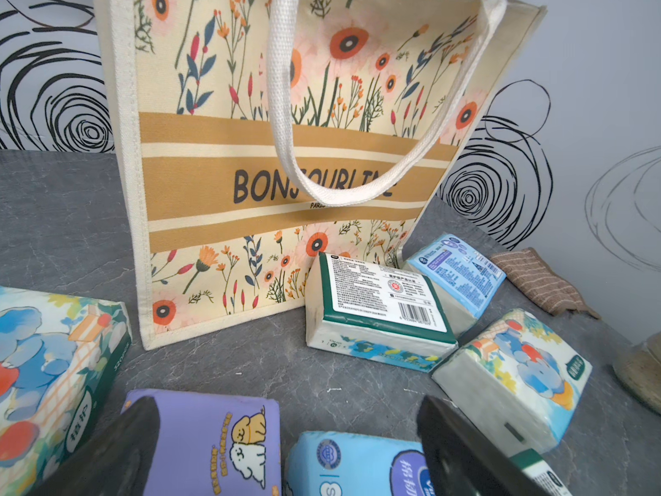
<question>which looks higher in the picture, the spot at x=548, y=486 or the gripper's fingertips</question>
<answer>In the picture, the gripper's fingertips appear higher than the spot at x=548, y=486.</answer>
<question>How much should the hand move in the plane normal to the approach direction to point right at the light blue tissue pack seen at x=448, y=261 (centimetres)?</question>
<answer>Aligning the claw with the light blue tissue pack seen at x=448, y=261 in the gripper's own frame takes 21.0 centimetres right and 9.7 centimetres down.</answer>
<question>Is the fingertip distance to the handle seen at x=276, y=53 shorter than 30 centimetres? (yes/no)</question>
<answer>yes</answer>
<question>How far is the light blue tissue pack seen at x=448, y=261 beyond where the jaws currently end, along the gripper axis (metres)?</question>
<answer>In the pointing direction, the distance still to close between the jaws and the light blue tissue pack seen at x=448, y=261 is 0.262 metres.</answer>
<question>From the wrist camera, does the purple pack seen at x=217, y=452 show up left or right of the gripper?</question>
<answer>Measured against the claw, the purple pack seen at x=217, y=452 lies left.</answer>
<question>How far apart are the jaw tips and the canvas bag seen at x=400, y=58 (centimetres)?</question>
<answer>Straight-line range from the fingertips to the canvas bag seen at x=400, y=58: 27.7 centimetres.</answer>
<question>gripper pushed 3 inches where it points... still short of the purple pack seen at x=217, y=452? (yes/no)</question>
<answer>no</answer>
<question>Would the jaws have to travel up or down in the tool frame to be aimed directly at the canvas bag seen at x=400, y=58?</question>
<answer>In gripper coordinates, pointing straight at the canvas bag seen at x=400, y=58 requires the gripper to move up.</answer>
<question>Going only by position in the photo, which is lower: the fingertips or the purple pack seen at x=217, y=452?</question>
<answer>In the photo, the purple pack seen at x=217, y=452 appears lower than the fingertips.</answer>
